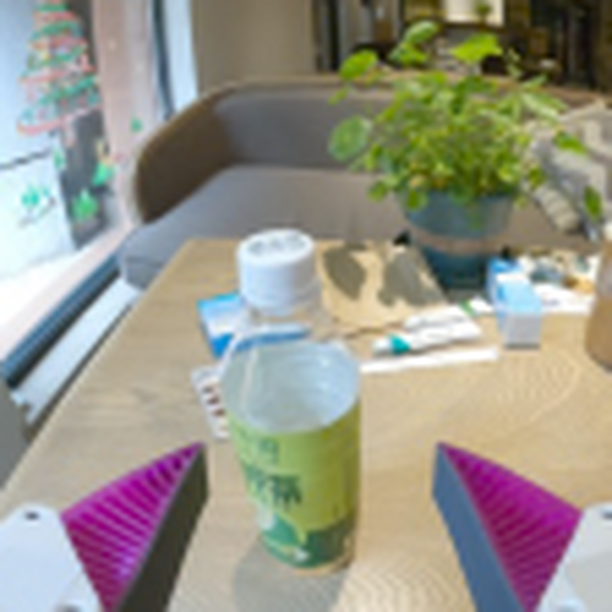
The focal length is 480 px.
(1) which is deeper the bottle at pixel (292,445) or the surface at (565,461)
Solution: The surface at (565,461).
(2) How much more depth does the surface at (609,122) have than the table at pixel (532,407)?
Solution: About 0.792 m.
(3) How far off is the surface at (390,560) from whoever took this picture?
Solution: About 0.277 m.
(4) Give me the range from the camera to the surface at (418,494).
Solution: About 0.321 m.
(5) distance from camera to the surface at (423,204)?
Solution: About 0.520 m.
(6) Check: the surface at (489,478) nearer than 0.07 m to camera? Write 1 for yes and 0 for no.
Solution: 0
